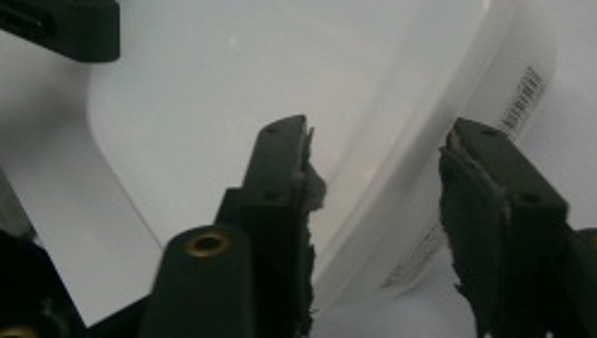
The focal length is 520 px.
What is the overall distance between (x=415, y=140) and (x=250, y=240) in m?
0.049

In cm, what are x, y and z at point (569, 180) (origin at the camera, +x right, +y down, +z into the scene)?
(8.2, 0.4, 15.2)

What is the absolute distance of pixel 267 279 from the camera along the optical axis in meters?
0.076

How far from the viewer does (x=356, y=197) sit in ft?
0.372

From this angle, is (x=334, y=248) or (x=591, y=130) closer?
(x=334, y=248)

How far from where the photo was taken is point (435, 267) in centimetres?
16.6

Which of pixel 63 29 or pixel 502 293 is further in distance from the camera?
pixel 63 29

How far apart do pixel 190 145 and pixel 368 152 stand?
0.077m

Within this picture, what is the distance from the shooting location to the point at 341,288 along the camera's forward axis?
0.441 ft

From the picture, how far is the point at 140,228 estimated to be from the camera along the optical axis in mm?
237

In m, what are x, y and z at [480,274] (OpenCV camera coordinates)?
(0.029, 0.017, 0.081)

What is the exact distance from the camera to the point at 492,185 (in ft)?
0.253

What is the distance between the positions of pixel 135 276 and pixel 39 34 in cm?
10.9

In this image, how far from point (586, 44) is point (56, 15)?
0.556ft

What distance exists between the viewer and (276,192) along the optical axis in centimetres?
7.8

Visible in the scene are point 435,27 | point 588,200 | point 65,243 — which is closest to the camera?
point 435,27

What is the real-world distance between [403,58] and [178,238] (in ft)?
0.234

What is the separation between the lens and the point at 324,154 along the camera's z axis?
5.07 inches

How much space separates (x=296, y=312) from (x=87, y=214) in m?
0.207

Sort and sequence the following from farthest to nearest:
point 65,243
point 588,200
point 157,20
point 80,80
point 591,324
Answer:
point 80,80 > point 65,243 > point 157,20 > point 588,200 > point 591,324

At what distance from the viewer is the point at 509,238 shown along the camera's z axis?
7.2 centimetres

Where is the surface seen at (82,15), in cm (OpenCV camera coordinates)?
(-6.6, -4.7, 16.1)

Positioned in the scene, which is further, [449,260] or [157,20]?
[157,20]
